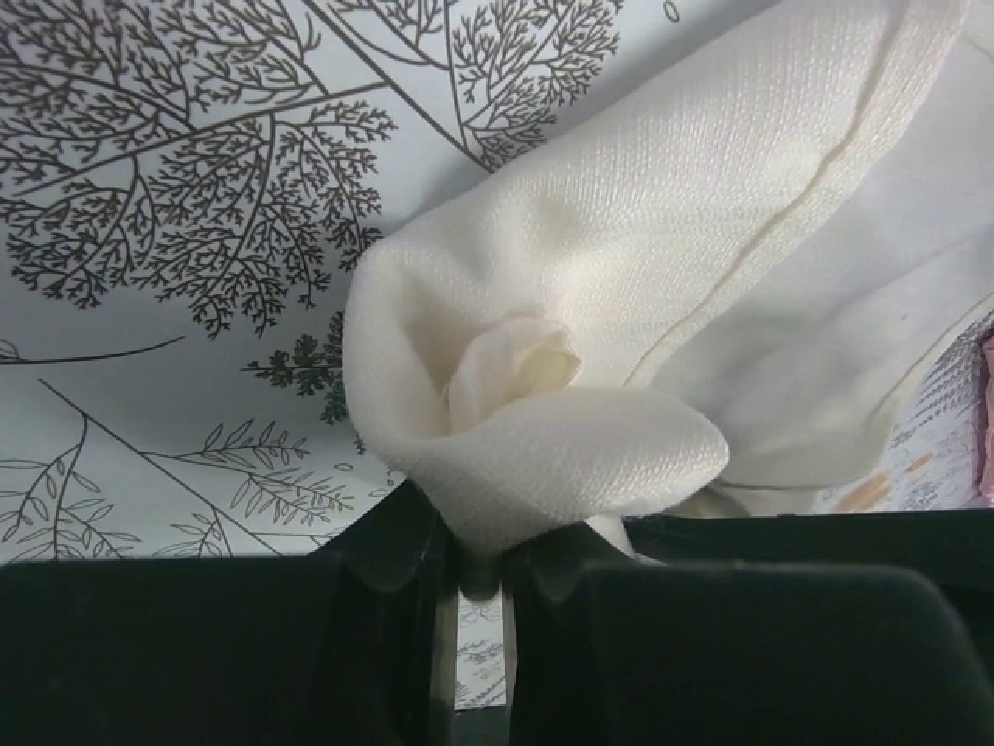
Q1. Is the off-white napkin at column 516, row 322 within 3 centimeters of the gripper's line of approach? (yes/no)
A1. No.

